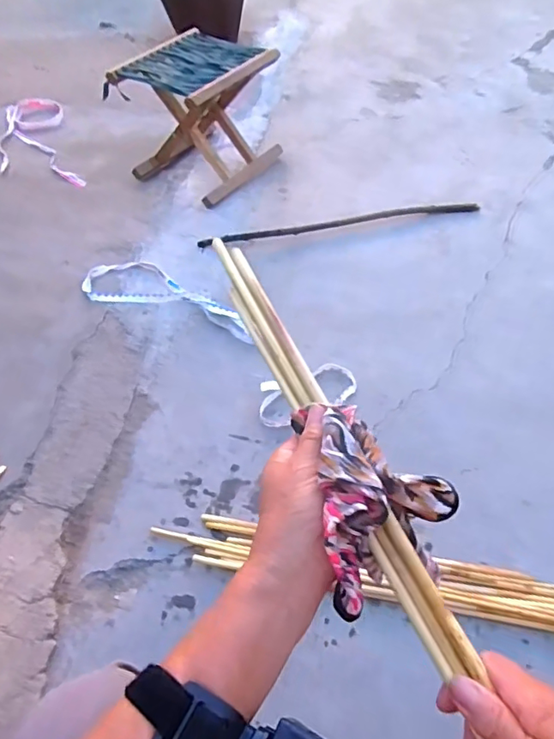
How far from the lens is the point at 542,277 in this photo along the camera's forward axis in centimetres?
108.0

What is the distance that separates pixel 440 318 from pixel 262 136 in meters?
0.771

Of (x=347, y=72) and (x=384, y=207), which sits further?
(x=347, y=72)

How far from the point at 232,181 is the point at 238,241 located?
192 millimetres

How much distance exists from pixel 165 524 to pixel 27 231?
800mm

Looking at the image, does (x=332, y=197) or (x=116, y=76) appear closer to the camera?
(x=116, y=76)

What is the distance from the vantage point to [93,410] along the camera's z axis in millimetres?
960

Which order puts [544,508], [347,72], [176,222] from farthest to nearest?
1. [347,72]
2. [176,222]
3. [544,508]

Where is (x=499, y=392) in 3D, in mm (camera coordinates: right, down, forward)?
(385, 39, 929)

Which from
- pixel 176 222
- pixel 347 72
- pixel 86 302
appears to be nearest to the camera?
pixel 86 302

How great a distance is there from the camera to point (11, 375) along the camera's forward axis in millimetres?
1016

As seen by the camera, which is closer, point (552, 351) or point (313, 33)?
point (552, 351)

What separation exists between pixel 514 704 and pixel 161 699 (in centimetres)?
18.4

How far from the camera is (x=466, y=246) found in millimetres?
1166

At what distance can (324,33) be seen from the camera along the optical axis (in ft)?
6.088

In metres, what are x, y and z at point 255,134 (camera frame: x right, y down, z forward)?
(-0.060, -0.647, 1.475)

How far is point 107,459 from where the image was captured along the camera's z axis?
895 millimetres

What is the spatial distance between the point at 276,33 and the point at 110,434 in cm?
162.9

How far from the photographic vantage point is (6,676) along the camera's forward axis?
69.7 cm

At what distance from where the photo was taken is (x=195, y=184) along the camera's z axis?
4.378ft

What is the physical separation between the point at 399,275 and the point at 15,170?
3.417ft

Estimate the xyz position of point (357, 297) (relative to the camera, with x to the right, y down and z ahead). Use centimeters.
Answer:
(16.7, -15.0, 112.1)

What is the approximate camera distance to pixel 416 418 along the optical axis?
0.915m
